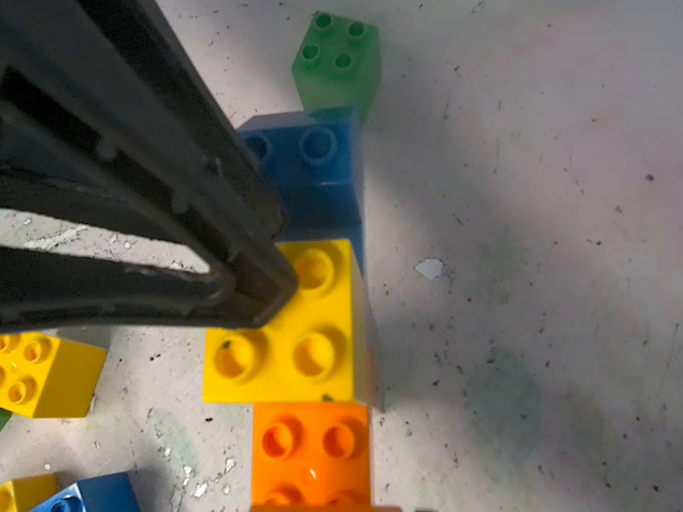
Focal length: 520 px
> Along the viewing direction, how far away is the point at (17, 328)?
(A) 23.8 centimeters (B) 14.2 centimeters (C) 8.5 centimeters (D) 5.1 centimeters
C
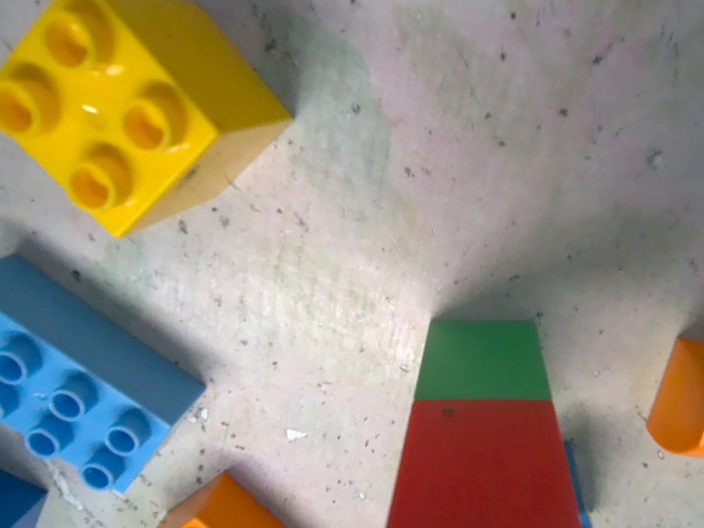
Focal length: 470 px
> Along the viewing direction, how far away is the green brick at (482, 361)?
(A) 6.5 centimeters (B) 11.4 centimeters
B
